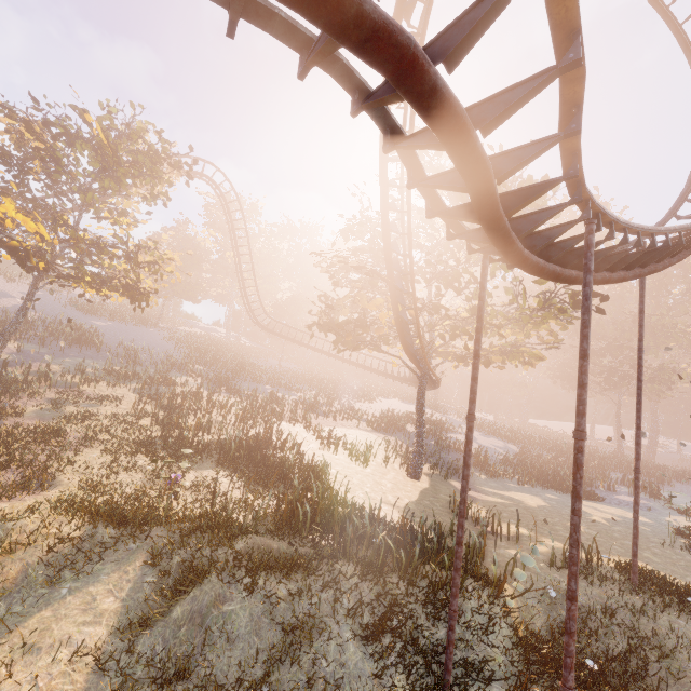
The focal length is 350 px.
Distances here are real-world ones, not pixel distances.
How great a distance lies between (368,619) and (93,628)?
5.86 m

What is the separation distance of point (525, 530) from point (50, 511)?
1778 cm

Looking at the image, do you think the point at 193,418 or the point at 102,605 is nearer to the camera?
the point at 102,605

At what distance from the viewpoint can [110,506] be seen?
32.9ft

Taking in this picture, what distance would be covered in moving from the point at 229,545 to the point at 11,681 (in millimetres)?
4154

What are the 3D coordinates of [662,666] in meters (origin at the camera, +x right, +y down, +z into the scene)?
(7.60, 7.71, 8.29)

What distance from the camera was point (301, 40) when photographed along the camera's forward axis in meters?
3.77

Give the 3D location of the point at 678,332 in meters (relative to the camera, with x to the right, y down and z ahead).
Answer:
(42.93, -1.74, 44.53)

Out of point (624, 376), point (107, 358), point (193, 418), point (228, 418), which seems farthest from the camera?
point (624, 376)

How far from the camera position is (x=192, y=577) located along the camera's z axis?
791 cm

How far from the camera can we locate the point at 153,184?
62.4ft

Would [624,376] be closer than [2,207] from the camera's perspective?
No

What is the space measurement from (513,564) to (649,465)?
1846 inches

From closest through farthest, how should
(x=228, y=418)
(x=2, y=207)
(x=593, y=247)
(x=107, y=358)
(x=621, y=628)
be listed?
1. (x=593, y=247)
2. (x=621, y=628)
3. (x=2, y=207)
4. (x=228, y=418)
5. (x=107, y=358)

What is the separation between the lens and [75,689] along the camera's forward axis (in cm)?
624

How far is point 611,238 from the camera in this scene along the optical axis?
7.10 m

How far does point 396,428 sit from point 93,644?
26.2m

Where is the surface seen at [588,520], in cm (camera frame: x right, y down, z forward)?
(1294, 932, 1836)

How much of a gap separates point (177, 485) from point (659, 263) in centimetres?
1829

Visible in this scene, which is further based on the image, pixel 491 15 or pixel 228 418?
pixel 228 418

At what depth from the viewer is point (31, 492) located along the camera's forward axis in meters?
10.7

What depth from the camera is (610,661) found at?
344 inches

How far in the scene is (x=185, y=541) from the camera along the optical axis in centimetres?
898
